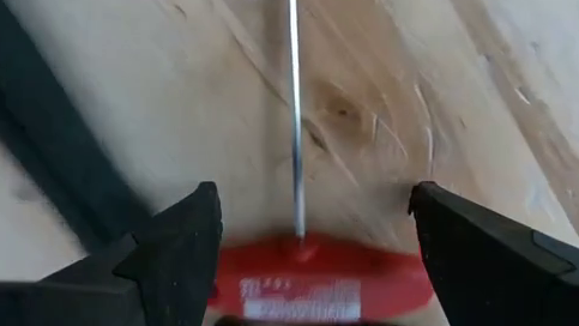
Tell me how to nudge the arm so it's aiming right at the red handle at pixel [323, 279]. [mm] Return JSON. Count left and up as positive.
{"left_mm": -2, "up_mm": -28}

